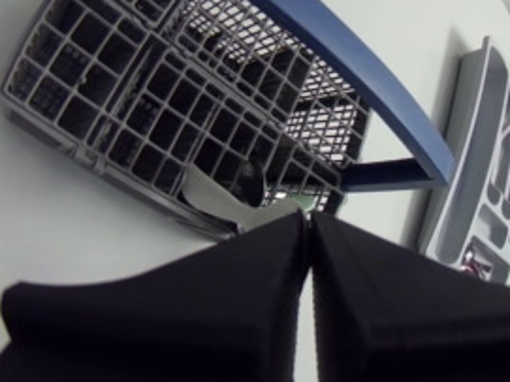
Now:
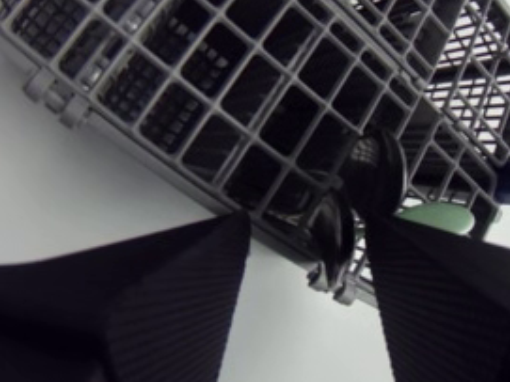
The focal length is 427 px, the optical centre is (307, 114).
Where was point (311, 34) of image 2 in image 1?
[214, 106]
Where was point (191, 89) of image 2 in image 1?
[155, 147]
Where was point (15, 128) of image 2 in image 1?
[19, 170]
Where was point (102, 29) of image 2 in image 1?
[106, 120]
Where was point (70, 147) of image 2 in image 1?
[59, 180]
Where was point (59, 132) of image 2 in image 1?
[50, 170]
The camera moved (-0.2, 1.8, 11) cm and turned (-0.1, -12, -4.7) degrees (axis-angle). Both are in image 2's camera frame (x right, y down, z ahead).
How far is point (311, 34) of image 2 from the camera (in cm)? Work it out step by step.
Same point in image 1: (214, 106)
Lens distortion: small
Without the rotation = (214, 106) rotated by (0.1, 12, 4.7) degrees = (306, 102)
Disparity in y = 102 − 34 = 68 px
Pixels from centre = 102 − 114 = -12 px
Depth = (focal length × move down − pixels from centre × move ahead) ÷ disparity = (427 × 1.8 − (-12) × 11) ÷ 68 = (768.6 − (-132)) ÷ 68 = 900.6 ÷ 68 = 13.2 cm
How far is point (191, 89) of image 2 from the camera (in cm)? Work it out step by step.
Same point in image 1: (155, 147)
Lens distortion: too large to triangulate
Depth by eye ≈ 11.2 cm
